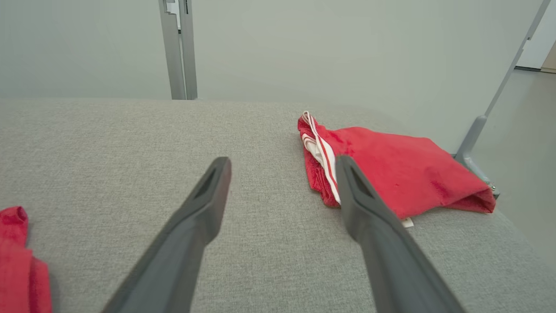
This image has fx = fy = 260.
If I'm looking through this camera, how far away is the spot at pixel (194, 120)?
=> approximately 0.367 m
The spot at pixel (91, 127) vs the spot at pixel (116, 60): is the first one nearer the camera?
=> yes
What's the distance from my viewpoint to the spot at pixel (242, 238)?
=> approximately 0.226 m
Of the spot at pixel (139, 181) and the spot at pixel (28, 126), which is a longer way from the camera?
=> the spot at pixel (28, 126)
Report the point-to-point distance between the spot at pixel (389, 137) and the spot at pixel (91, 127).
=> approximately 0.389 m
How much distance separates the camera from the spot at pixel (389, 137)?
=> approximately 0.347 m
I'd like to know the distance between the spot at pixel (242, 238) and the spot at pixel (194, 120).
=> approximately 0.207 m
